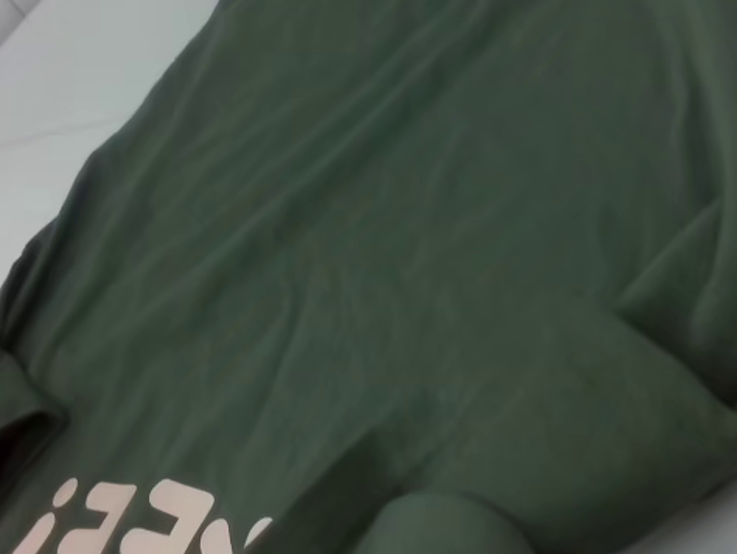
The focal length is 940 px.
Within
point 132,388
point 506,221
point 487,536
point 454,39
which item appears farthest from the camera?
point 454,39

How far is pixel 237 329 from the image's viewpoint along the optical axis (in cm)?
41.6

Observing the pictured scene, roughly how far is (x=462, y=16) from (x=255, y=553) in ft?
1.034

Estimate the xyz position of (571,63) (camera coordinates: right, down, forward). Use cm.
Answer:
(9.1, -9.6, 42.2)

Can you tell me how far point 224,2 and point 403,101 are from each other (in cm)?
29.6

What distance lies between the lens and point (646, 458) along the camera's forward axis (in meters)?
0.255

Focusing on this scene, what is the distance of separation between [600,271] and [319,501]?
12.3cm

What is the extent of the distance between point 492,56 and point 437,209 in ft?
0.350

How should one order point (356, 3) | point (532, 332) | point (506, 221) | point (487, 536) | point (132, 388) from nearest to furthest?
point (487, 536), point (532, 332), point (506, 221), point (132, 388), point (356, 3)

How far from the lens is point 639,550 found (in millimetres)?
251

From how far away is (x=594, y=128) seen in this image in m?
0.380

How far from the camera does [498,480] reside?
0.884 ft

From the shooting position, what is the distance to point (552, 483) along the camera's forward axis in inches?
10.27

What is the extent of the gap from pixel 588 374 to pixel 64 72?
2.253ft

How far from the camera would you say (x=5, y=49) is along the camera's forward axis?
3.340 ft

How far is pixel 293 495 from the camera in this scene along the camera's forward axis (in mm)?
327

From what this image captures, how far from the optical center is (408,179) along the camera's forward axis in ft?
1.396

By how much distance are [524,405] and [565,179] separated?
0.387 feet

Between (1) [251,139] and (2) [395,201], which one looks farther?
(1) [251,139]

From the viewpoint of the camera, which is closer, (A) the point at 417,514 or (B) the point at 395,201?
(A) the point at 417,514

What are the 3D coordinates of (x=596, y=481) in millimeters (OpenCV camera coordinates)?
(62, 56, 257)

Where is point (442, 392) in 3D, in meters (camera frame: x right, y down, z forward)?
(0.025, 0.040, 0.322)

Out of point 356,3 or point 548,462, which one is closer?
point 548,462
